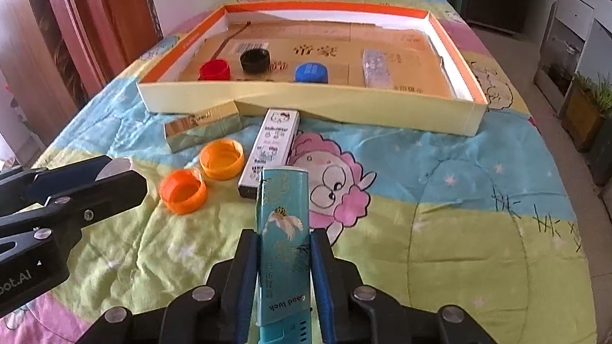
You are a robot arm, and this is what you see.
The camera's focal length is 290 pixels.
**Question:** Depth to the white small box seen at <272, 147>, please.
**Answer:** about 19.6 cm

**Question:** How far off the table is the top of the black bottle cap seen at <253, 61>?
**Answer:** about 1.6 cm

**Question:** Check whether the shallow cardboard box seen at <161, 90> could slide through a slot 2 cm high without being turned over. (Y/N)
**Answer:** N

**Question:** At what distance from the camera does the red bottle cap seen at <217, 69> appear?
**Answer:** about 28.0 cm

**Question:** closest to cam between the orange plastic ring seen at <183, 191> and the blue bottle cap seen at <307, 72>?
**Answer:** the orange plastic ring

